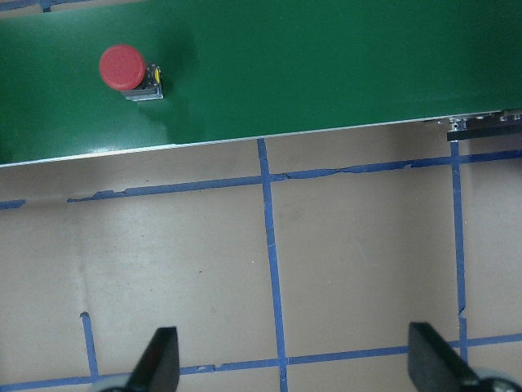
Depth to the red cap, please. The red cap sits about 33.6 centimetres away.
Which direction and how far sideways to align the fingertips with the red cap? Close to 13.7 centimetres left.
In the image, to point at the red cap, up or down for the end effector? Up in the wrist-cam view.
